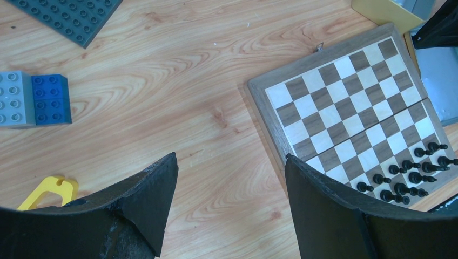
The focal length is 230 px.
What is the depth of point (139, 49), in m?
0.340
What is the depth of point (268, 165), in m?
0.360
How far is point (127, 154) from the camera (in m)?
0.325
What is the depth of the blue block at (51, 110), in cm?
28.3
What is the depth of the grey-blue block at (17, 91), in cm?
27.1
